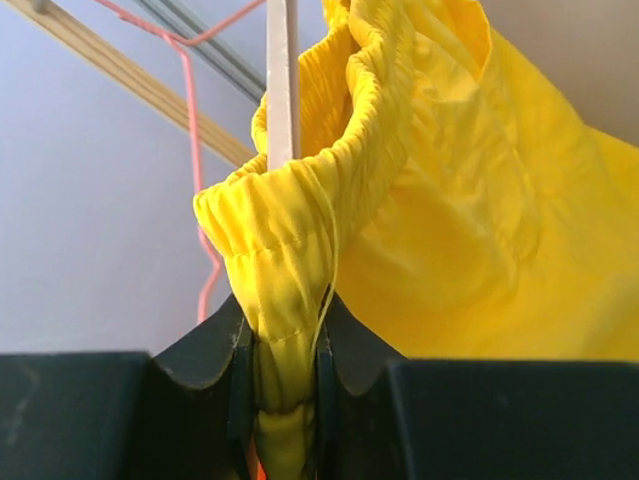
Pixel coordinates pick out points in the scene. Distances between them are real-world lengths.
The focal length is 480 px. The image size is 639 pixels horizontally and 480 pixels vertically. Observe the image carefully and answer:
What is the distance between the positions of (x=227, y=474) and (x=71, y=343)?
601 millimetres

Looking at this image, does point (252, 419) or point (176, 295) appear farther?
point (176, 295)

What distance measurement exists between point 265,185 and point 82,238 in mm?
568

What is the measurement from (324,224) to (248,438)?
0.04 metres

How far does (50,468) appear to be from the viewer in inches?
1.14

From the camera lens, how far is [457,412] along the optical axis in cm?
3.2

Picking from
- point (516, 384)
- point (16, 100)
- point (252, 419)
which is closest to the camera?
point (516, 384)

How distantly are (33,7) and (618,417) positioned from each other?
18.47 inches

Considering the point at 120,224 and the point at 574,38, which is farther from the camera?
the point at 120,224

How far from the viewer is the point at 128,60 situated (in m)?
0.42

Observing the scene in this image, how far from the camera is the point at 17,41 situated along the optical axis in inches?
21.04

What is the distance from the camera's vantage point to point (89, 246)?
0.59m

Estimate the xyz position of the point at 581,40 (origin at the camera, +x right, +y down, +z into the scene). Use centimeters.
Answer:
(23.2, -17.7, 42.7)

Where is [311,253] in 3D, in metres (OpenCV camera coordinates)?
(-0.002, 0.003, 0.099)

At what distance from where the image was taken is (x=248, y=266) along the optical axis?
9.6cm

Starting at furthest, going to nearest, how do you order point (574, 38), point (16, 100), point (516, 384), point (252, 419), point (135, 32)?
1. point (135, 32)
2. point (16, 100)
3. point (574, 38)
4. point (252, 419)
5. point (516, 384)

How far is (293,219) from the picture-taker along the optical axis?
3.82 inches

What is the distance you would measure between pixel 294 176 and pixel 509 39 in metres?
0.44

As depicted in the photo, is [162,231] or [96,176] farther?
[162,231]

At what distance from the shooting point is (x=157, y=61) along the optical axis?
0.63 meters

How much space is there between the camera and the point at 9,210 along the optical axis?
0.54 metres

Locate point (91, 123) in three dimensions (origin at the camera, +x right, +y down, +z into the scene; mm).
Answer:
(-289, -148, 585)

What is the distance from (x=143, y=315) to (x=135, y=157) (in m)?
0.21
